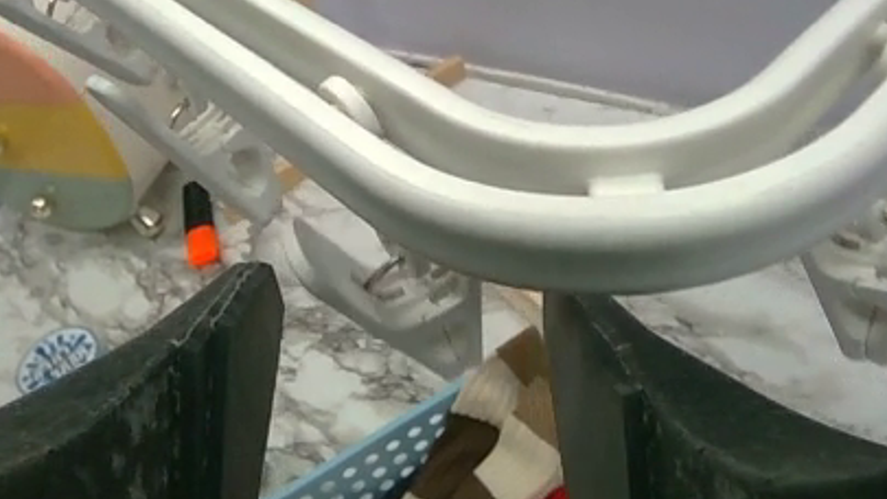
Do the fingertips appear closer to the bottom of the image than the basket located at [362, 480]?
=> No.
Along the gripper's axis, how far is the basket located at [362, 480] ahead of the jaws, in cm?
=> 10.9 centimeters.
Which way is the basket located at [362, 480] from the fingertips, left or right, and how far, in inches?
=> Left by 1.6 inches.
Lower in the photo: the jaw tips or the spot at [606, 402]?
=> The spot at [606, 402].
